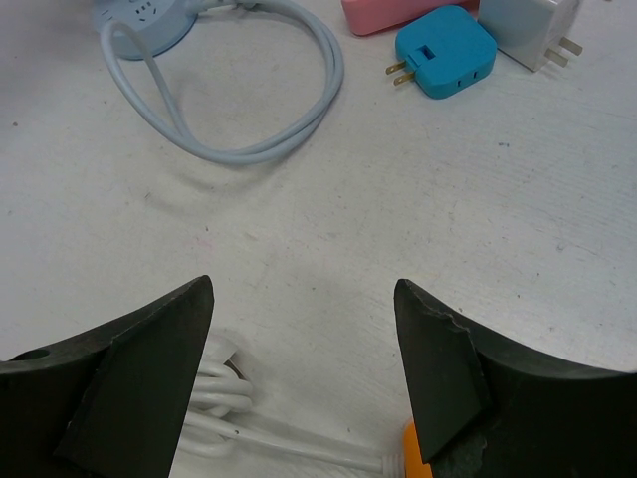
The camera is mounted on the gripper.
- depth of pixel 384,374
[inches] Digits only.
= 9.0
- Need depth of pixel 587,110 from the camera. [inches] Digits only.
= 10.0
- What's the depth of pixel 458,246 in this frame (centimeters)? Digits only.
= 24.4
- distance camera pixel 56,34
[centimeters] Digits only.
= 42.9
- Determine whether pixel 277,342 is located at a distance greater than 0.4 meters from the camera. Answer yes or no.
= No.
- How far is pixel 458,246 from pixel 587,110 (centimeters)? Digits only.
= 12.7
